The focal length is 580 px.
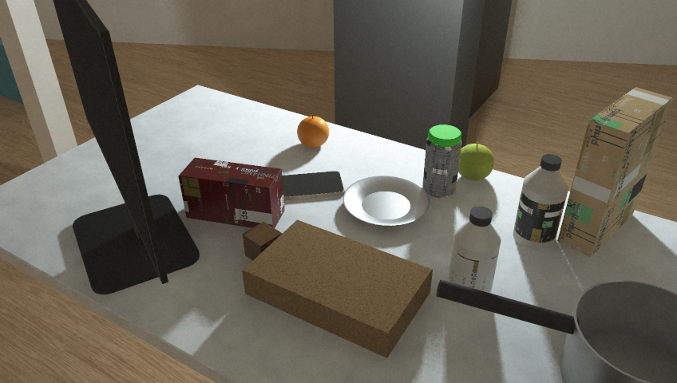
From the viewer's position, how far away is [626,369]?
75.5cm

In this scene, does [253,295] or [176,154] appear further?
[176,154]

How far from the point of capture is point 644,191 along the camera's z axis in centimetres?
262.0

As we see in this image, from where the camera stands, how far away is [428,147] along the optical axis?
104.0 centimetres

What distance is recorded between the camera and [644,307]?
0.772 m

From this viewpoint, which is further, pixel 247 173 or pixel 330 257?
pixel 247 173

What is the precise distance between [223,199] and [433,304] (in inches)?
15.55

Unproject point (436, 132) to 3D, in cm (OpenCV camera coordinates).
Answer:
(17.4, -10.6, 103.5)

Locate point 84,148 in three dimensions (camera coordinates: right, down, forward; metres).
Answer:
(-0.546, -0.092, 1.248)

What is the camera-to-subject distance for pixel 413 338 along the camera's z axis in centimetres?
80.6

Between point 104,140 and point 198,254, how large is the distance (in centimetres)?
23.0

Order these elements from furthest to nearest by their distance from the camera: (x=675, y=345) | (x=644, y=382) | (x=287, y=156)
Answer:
(x=287, y=156) > (x=675, y=345) > (x=644, y=382)

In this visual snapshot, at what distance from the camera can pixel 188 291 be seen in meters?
0.887

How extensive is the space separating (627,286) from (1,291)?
6.973ft

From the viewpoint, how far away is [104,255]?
3.091ft

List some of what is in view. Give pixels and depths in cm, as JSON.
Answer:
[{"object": "jar", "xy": [441, 160], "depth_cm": 103.3}, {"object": "box", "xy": [339, 286], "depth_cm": 82.4}, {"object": "monitor", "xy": [108, 119], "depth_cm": 71.4}, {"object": "phone", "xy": [312, 185], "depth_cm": 110.8}]

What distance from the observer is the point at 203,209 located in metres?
1.018

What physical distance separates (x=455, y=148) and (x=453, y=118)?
3.981 feet
